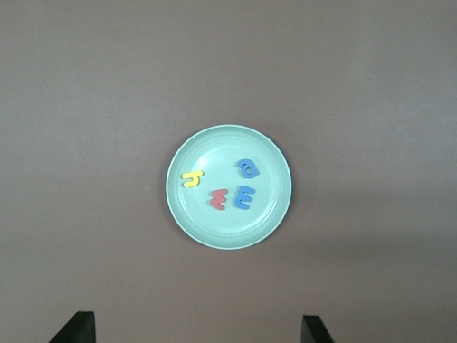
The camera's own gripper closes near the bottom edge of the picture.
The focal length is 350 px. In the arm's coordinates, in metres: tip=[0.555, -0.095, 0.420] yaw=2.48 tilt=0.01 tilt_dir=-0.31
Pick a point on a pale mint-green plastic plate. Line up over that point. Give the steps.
Pale mint-green plastic plate: at (214, 150)
Spot straight below the gripper: (218, 213)
Gap right in the image ≈ -0.004 m
Gap up in the image ≈ 0.105 m
Image right, in the arm's axes = (cos(yaw), sin(yaw)) = (cos(2.48), sin(2.48)) = (-0.789, 0.614)
Image up, in the arm's axes = (-sin(yaw), cos(yaw)) = (-0.614, -0.789)
Move = gap right * image right + gap up * image up = -0.004 * (-0.789, 0.614) + 0.105 * (-0.614, -0.789) = (-0.061, -0.085) m
Target = tip + move = (0.555, -0.095) + (-0.061, -0.085) = (0.494, -0.180) m
Distance to move = sqrt((-0.061)^2 + (-0.085)^2) = 0.105 m
Lined up before the move (within 0.02 m)? 0.105 >= 0.02, so no
